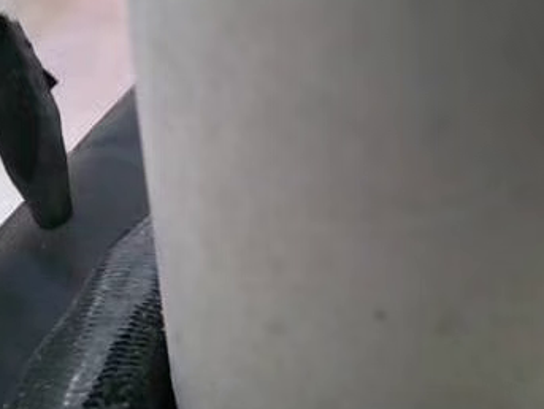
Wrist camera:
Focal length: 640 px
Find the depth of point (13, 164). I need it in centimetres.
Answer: Roughly 21.7 cm from the viewpoint.
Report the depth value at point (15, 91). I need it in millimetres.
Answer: 216 mm.
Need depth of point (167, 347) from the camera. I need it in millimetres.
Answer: Somewhere near 66 mm.
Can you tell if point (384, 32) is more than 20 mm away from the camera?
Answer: Yes.
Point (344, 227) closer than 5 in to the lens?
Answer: Yes.
